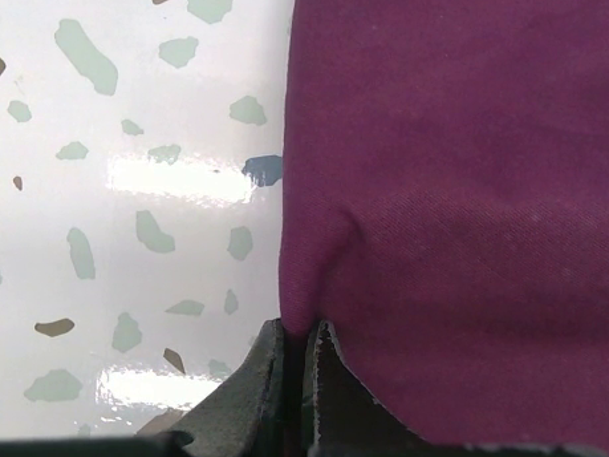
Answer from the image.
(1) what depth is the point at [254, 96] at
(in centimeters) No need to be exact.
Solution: 19cm.
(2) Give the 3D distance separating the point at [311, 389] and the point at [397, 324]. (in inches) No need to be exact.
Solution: 3in.
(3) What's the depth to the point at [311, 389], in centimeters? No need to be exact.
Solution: 9cm.
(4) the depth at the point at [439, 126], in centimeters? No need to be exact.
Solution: 18cm.
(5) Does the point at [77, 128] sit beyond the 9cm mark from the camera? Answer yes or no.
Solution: Yes.
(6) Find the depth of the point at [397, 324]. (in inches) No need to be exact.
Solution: 7in.
